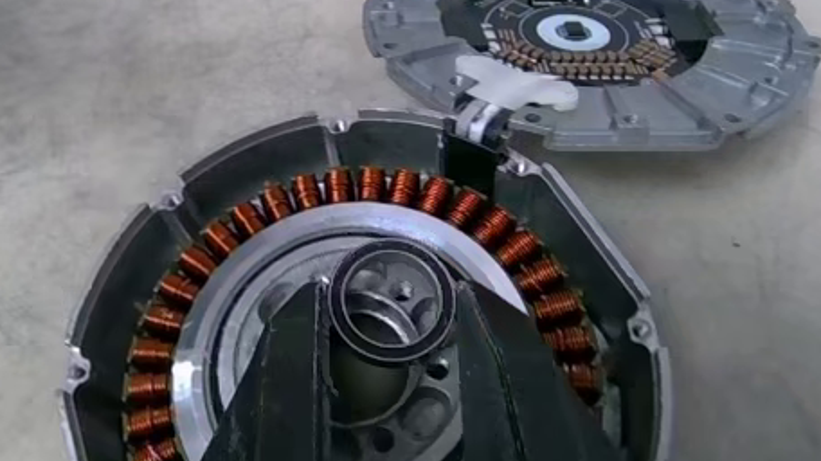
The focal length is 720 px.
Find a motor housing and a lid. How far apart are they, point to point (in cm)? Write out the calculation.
Motor housing: pixel (360, 386), depth ≈ 9.7 cm
Lid: pixel (593, 42), depth ≈ 15.2 cm
Gap in the image plane ≈ 7.9 cm
Depth gap = 15.2 - 9.7 = 5.5 cm
Distance = √(gap in the image plane² + depth gap²) = √(7.9² + 5.5²) = 9.6 cm
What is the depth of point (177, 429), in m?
0.106
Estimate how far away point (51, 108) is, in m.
0.183
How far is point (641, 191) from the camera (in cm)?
14.3
